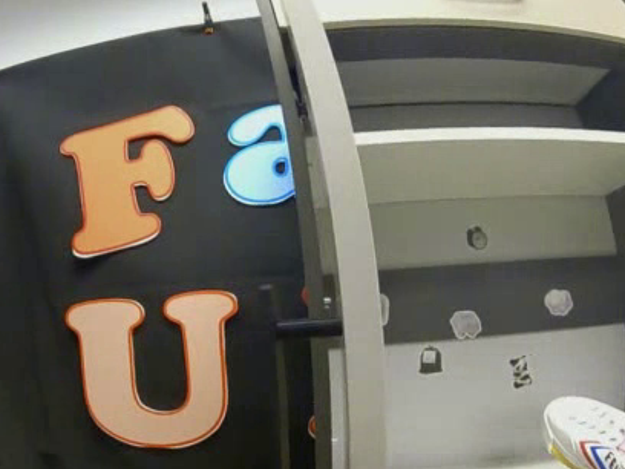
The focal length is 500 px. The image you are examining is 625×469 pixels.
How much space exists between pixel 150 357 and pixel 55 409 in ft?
0.762

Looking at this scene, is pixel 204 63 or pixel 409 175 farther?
pixel 204 63

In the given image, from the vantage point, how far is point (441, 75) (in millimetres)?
690

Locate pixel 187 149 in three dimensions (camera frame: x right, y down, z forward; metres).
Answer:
(-0.227, -0.188, 0.903)

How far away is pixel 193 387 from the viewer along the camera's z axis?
0.790m

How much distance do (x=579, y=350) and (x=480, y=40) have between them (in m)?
0.524

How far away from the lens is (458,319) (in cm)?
71.0

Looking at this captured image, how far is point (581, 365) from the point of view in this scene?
0.682 metres

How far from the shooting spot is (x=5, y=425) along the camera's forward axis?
706mm

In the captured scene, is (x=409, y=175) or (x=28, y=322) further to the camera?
(x=28, y=322)

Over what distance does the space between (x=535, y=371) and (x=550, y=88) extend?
0.493 metres

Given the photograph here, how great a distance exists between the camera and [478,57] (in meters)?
0.623

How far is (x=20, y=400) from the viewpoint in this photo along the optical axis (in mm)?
746

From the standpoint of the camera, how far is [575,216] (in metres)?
0.753

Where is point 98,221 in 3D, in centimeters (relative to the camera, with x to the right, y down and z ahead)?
(-39.5, -3.7, 85.8)

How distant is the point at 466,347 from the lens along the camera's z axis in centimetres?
69.7

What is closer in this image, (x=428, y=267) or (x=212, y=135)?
(x=428, y=267)

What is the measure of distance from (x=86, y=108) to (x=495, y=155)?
795 mm

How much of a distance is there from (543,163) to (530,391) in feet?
1.230

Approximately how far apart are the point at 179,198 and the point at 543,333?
26.51 inches

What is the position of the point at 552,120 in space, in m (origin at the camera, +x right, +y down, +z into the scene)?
(0.441, -0.246, 0.789)
